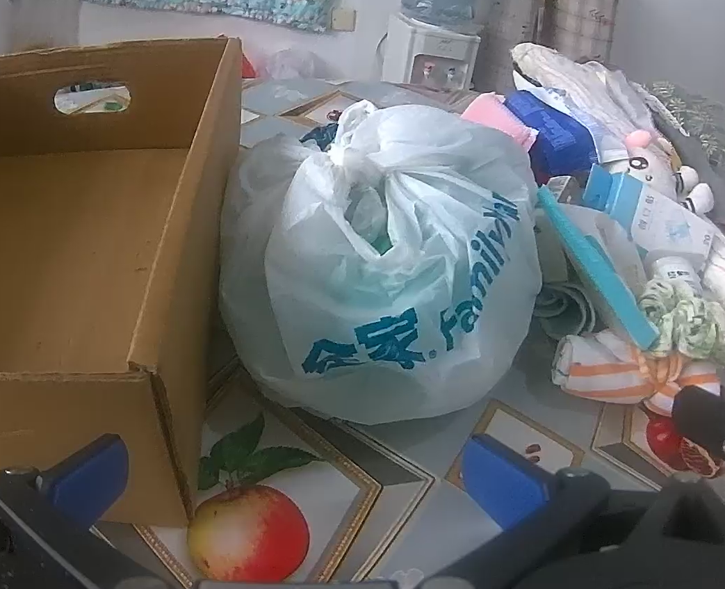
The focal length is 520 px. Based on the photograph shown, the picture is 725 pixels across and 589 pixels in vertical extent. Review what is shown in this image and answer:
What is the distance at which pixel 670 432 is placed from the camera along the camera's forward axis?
290 millimetres

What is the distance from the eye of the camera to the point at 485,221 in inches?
9.60

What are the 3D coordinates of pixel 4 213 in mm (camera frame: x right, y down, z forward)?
(-293, -71, 356)

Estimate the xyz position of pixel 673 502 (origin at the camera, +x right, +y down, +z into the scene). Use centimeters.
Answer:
(5.9, 3.7, 7.8)

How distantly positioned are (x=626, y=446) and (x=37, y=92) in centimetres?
56.3

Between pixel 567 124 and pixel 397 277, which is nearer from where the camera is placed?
pixel 397 277

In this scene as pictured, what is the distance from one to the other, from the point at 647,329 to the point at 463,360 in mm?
136

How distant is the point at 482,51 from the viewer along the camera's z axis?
69.11 inches

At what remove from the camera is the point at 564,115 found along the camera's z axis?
438 millimetres

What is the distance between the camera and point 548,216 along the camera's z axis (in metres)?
0.297

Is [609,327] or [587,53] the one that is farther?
[587,53]

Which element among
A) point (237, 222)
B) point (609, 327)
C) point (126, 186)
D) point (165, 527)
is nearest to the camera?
point (165, 527)

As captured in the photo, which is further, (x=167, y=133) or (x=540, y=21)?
(x=540, y=21)

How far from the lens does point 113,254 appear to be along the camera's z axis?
0.337 m

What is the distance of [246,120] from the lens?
1.791 feet

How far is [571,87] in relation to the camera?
58.3 cm

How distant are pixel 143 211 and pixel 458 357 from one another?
28.0 cm

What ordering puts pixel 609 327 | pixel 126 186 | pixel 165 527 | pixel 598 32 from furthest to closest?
pixel 598 32 > pixel 126 186 > pixel 609 327 > pixel 165 527

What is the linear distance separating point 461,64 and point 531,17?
1.195 feet

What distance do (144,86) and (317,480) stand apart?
381 mm

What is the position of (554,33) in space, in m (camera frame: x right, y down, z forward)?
(0.764, -0.998, 1.736)

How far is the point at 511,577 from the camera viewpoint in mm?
64

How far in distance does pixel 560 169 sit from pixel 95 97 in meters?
0.428
